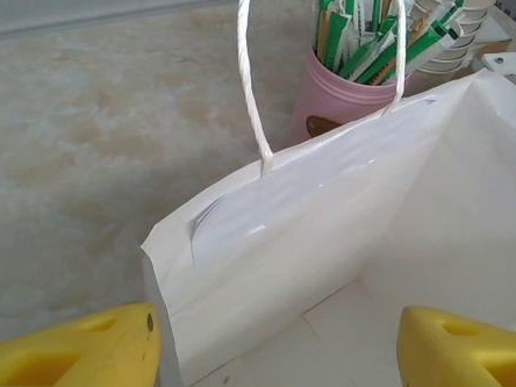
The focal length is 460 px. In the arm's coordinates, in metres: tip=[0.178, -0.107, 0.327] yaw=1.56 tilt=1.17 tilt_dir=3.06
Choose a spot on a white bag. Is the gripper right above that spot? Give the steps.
White bag: at (458, 201)
Where the gripper would land: below the picture
Error right in the picture ≈ 0.139 m
Error up in the picture ≈ 0.141 m
Picture right, in the arm's axes = (cos(yaw), sin(yaw)) = (cos(1.56), sin(1.56)) = (0.011, 1.000)
Picture up, in the arm's axes = (-sin(yaw), cos(yaw)) = (-1.000, 0.011)
Move = error right × picture right + error up × picture up = 0.139 × (0.011, 1.000) + 0.141 × (-1.000, 0.011) = (-0.139, 0.141) m
New position = tip + move = (0.178, -0.107) + (-0.139, 0.141) = (0.039, 0.034) m
Length of the move = √((-0.139)² + 0.141²) = 0.198 m
Lined up (within 0.02 m)? 0.198 ≥ 0.02, so no
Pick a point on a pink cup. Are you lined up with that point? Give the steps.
Pink cup: at (331, 98)
Where the gripper would land: below the picture
Error right in the picture ≈ 0.077 m
Error up in the picture ≈ 0.287 m
Picture right, in the arm's axes = (cos(yaw), sin(yaw)) = (cos(1.56), sin(1.56)) = (0.011, 1.000)
Picture up, in the arm's axes = (-sin(yaw), cos(yaw)) = (-1.000, 0.011)
Move = error right × picture right + error up × picture up = 0.077 × (0.011, 1.000) + 0.287 × (-1.000, 0.011) = (-0.286, 0.080) m
New position = tip + move = (0.178, -0.107) + (-0.286, 0.080) = (-0.108, -0.027) m
Length of the move = √((-0.286)² + 0.080²) = 0.297 m
Lined up (within 0.02 m)? 0.297 ≥ 0.02, so no
